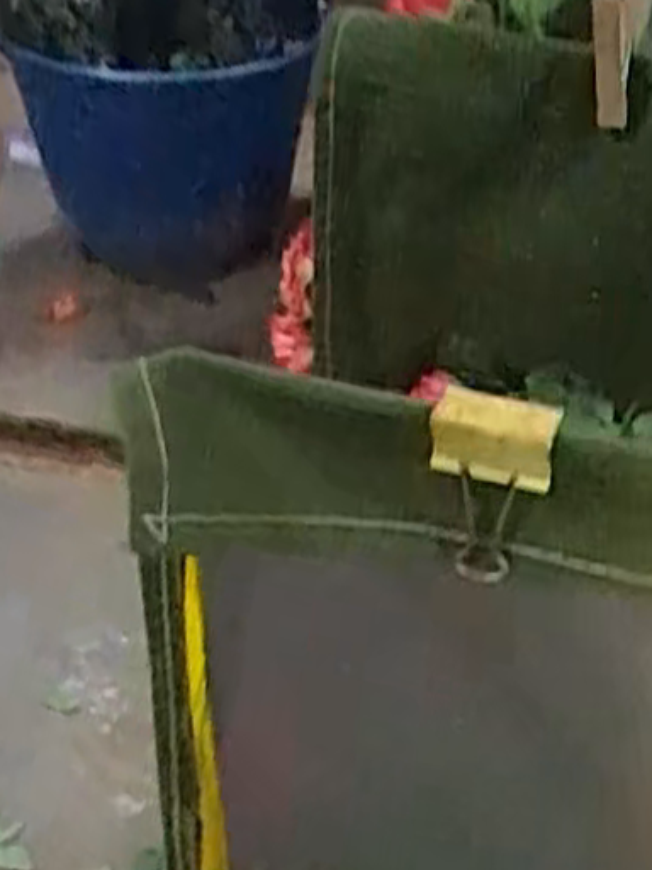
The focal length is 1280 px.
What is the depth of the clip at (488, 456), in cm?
33.0
